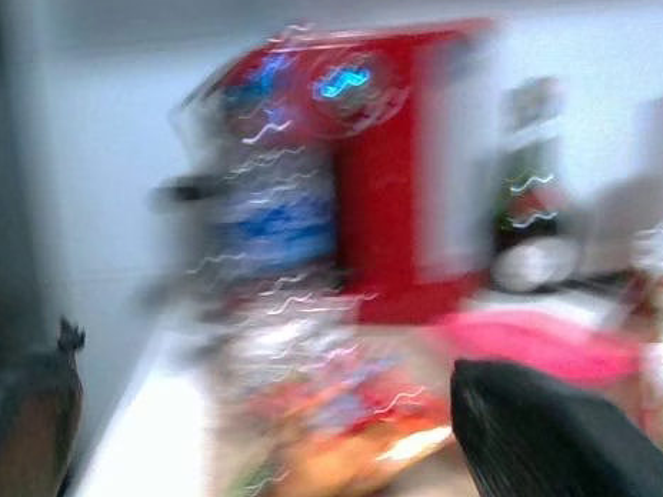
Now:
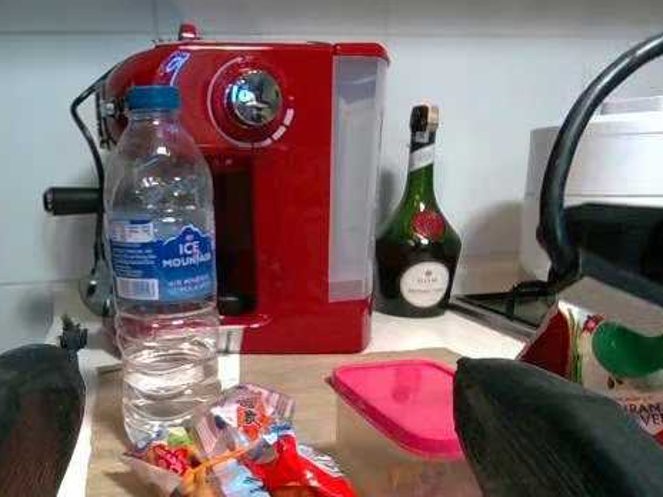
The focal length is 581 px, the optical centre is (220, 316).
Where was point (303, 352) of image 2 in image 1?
[411, 325]
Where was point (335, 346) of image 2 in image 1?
[438, 316]
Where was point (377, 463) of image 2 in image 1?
hidden
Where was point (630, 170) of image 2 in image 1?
out of view
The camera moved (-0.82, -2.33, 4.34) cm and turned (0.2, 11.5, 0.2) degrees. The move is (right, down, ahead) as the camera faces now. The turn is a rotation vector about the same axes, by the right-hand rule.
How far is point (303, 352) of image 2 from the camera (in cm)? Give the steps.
In image 1: (411, 325)
Lens distortion: small
With the camera's turn undone = (411, 325) rotated by (-0.2, -11.5, -0.2) degrees = (288, 326)
Parallax in y = 326 − 352 = -26 px
Pixels from centre = 326 − 316 = 10 px
Depth = (focal length × move down − pixels from centre × move ahead) ÷ parallax = (581 × (-2.33) − 10 × 4.34) ÷ (-26) = (-1353.73 − 43.4) ÷ (-26) = -1397.13 ÷ (-26) = 53.7 cm
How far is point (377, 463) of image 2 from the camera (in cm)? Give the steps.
In image 1: hidden, so can't triangulate
Depth by eye ≈ 25.6 cm
